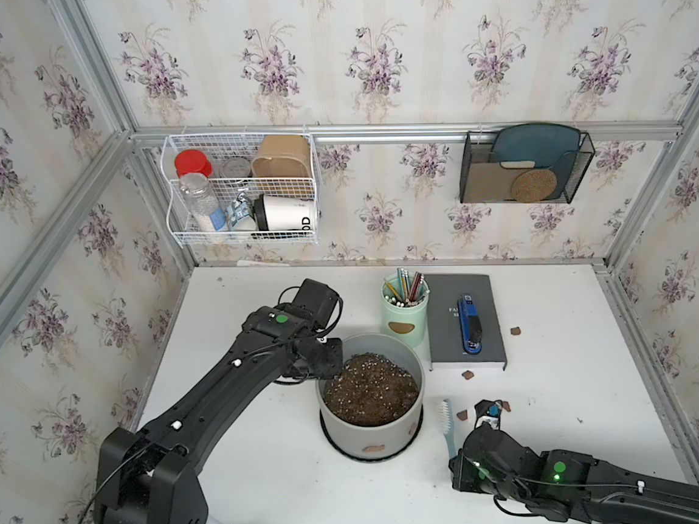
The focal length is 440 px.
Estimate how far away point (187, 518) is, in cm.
44.1
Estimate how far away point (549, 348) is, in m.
1.049
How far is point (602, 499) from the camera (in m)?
0.528
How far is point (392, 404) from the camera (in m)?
0.851
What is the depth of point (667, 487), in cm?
50.9
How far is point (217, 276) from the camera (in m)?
1.205
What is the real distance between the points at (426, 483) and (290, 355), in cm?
43.8
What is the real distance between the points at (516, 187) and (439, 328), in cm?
36.2
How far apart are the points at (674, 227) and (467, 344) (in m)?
0.565
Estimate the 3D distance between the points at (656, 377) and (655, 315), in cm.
16.5
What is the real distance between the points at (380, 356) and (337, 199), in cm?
43.6
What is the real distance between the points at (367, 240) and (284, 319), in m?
0.666
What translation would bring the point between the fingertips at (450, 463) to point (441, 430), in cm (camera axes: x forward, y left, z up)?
3.3, 1.3, 5.0
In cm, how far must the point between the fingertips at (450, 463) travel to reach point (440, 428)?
6.6
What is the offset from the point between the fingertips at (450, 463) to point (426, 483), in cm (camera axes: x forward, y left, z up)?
4.5, 3.9, -5.5
